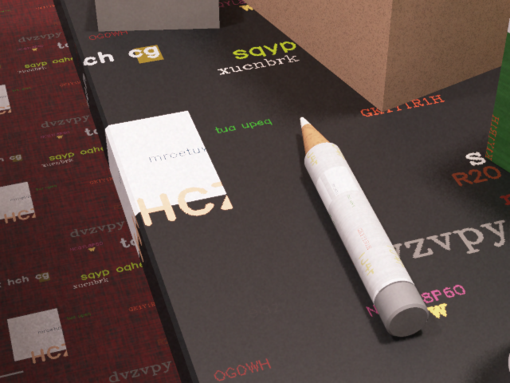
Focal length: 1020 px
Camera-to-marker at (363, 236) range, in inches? 16.6
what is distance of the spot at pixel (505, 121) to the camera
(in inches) 18.5
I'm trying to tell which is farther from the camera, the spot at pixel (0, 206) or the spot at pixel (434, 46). spot at pixel (0, 206)
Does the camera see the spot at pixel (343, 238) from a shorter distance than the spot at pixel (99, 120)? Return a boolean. true
